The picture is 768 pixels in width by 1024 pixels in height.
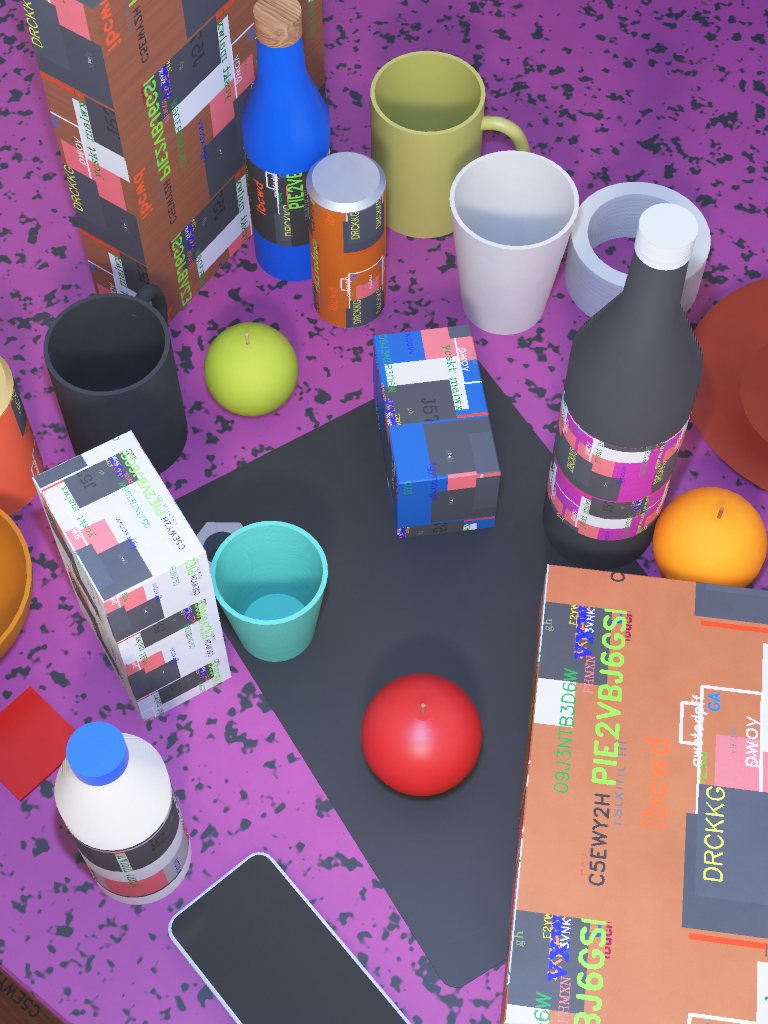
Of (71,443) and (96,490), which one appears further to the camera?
(71,443)

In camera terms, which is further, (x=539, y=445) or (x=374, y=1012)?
(x=539, y=445)

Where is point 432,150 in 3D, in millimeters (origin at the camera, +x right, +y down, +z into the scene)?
(34, -253, 1103)

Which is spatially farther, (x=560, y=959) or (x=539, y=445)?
(x=539, y=445)

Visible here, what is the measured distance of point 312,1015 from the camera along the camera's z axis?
2.922 feet

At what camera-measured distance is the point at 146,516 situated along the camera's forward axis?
0.870 m

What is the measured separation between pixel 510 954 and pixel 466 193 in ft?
1.686

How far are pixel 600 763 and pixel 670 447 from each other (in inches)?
7.47

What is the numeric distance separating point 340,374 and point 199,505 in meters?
0.144

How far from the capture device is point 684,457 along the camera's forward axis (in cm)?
108.7

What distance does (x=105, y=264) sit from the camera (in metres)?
1.109

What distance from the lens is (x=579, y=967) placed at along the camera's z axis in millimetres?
859

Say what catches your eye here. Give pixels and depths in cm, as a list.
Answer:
- box [136,573]: 85.2 cm

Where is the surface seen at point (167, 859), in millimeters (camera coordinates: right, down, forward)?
(-123, 197, 891)

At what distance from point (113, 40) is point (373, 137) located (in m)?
0.267

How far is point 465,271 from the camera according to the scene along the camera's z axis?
1092 millimetres

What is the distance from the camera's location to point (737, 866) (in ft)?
2.909

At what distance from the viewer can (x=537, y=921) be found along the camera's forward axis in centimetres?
87.1
